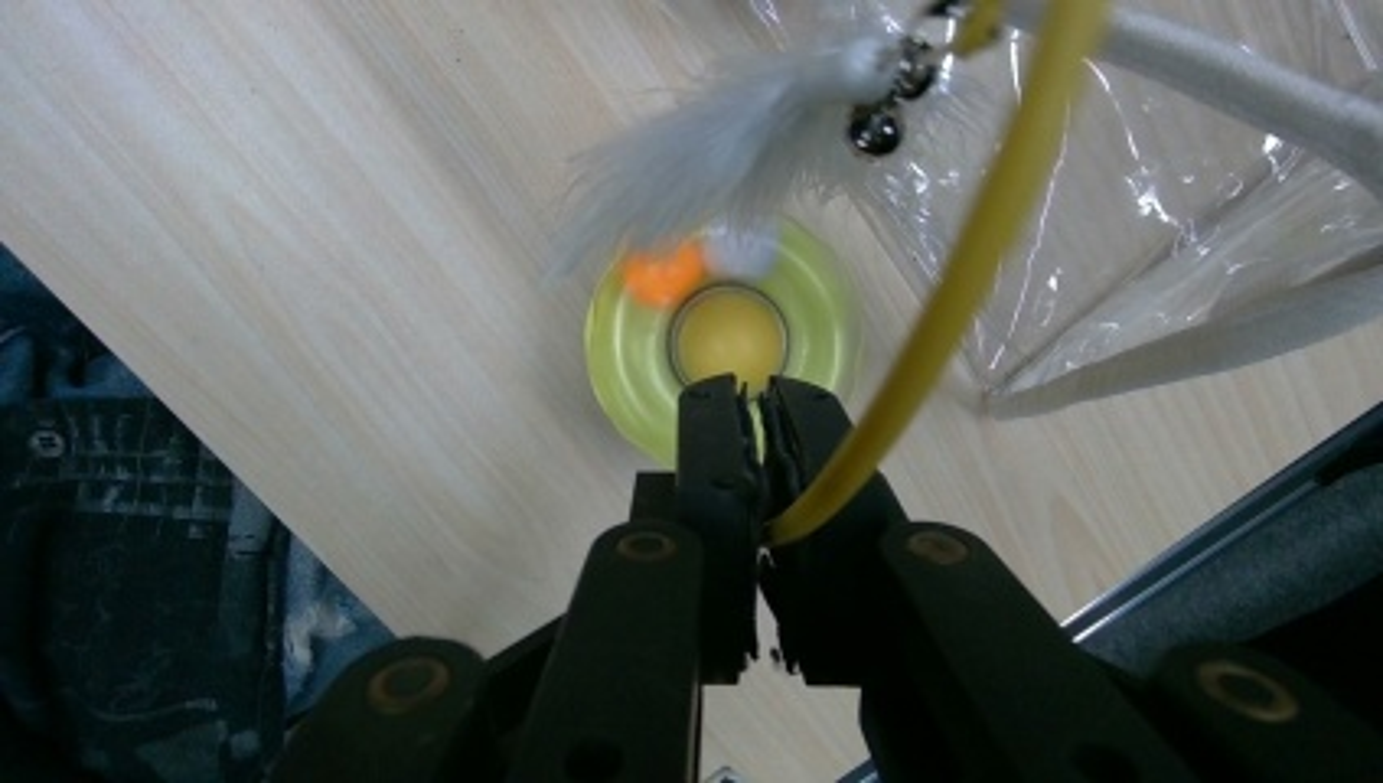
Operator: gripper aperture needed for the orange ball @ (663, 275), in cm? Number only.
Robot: 1.5
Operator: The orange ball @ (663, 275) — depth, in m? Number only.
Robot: 0.209
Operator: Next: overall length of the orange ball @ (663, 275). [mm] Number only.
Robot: 24
